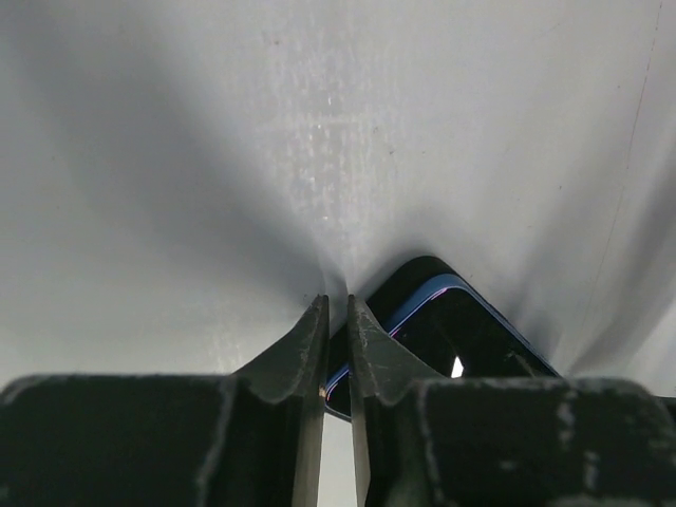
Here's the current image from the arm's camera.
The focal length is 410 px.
What is the distance between the camera and the spot at (419,288) in meters? A rough figure will do. Digits only.
=> 0.15
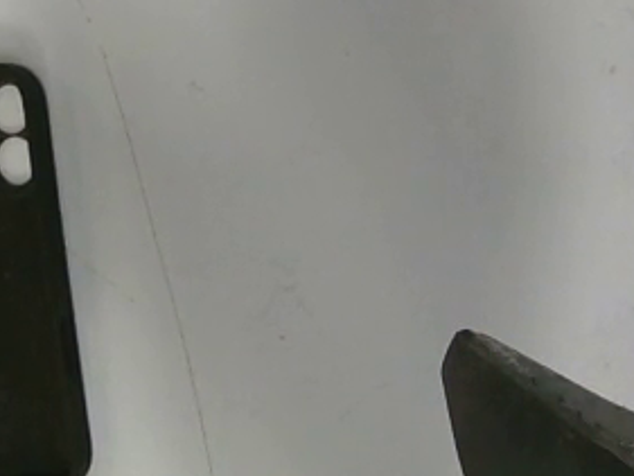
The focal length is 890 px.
What is the distance between the camera and the spot at (204,393) in meters? A rough figure will do. Digits only.
=> 0.29
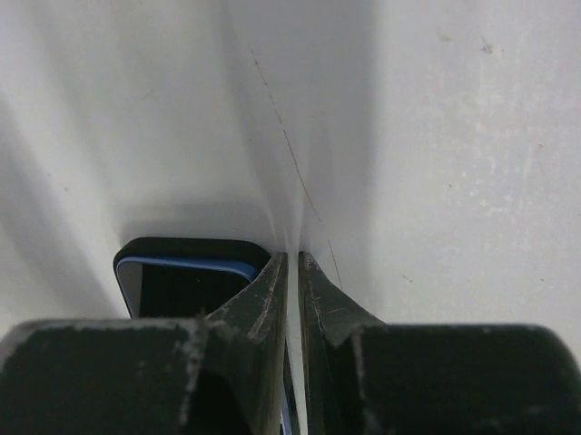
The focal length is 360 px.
What is the distance between the camera and the spot at (230,50) in meters? A rough figure will do. Digits only.
=> 0.12
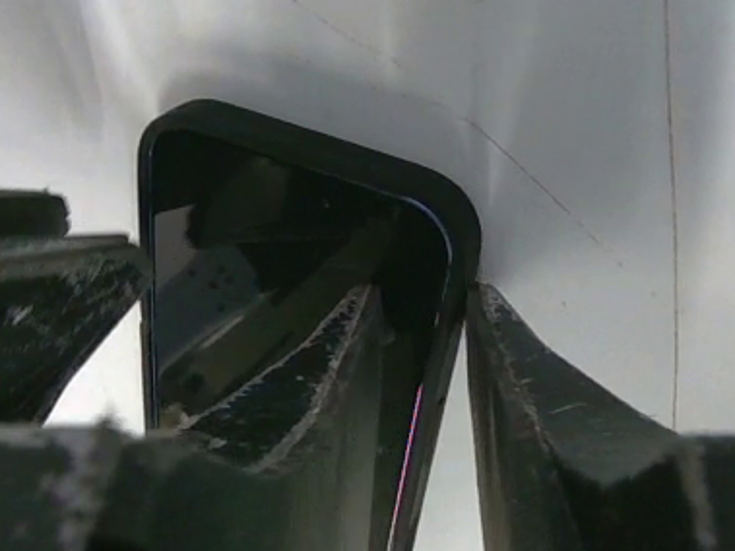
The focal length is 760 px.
What is the distance between the camera and the spot at (320,357) in meters? A rough figure will do. Digits only.
=> 0.10
